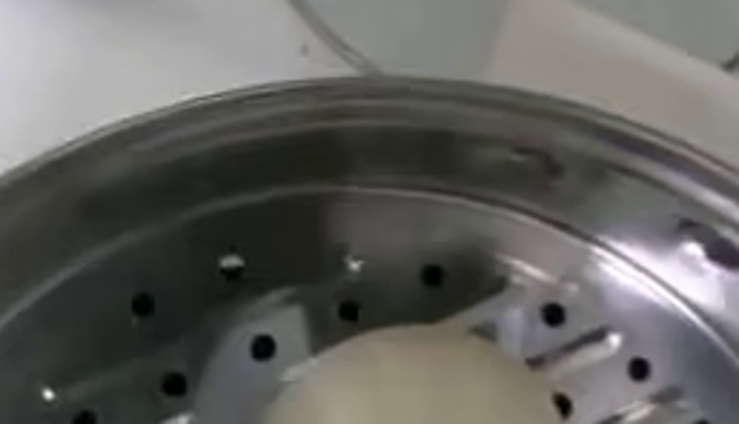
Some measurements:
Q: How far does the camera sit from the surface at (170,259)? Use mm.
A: approximately 231 mm
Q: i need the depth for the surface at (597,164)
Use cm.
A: approximately 21.3 cm
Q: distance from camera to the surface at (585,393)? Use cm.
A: approximately 24.7 cm
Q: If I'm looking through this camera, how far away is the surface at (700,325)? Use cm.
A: approximately 23.5 cm
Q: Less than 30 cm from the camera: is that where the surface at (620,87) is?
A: no
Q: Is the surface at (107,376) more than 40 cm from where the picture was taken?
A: no
